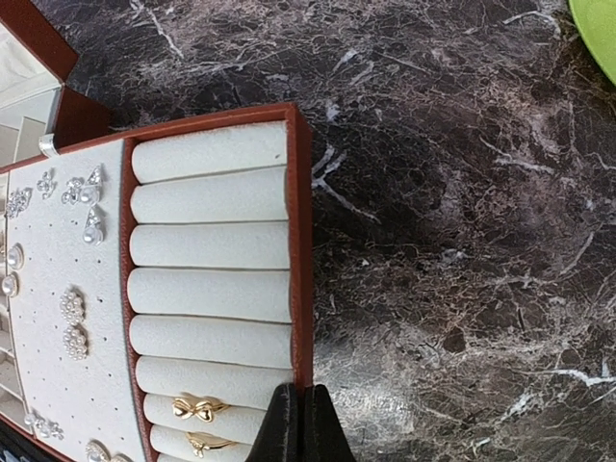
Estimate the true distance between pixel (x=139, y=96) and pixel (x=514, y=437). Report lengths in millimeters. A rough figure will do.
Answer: about 395 millimetres
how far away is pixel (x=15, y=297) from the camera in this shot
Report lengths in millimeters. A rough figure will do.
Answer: about 115 millimetres
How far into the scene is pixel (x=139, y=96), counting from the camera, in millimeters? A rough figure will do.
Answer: about 235 millimetres
